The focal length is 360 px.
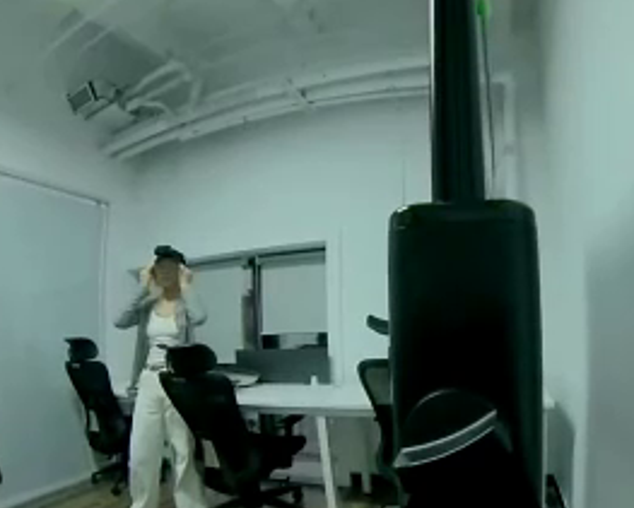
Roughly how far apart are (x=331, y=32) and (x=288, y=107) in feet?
2.58

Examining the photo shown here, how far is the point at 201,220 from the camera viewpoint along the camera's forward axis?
3.41 metres

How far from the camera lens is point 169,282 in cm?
247.0

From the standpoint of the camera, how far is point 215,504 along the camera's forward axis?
2.24 m

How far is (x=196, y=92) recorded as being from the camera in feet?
10.38

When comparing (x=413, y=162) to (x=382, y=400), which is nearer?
(x=382, y=400)

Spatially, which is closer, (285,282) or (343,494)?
(343,494)

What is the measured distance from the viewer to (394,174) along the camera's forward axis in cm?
262.9

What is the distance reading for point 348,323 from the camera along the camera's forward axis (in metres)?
2.55

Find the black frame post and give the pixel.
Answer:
[466, 417]

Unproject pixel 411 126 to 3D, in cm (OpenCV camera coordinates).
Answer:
(63.8, -96.2, 266.2)

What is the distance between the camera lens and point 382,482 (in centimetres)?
218.1

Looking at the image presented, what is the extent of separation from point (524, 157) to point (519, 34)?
117.4cm

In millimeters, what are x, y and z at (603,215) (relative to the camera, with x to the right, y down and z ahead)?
(890, -170, 936)

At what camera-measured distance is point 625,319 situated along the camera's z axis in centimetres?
72.8

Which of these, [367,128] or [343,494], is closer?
[343,494]

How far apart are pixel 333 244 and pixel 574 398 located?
191.2 cm

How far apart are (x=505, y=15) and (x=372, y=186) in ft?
5.52
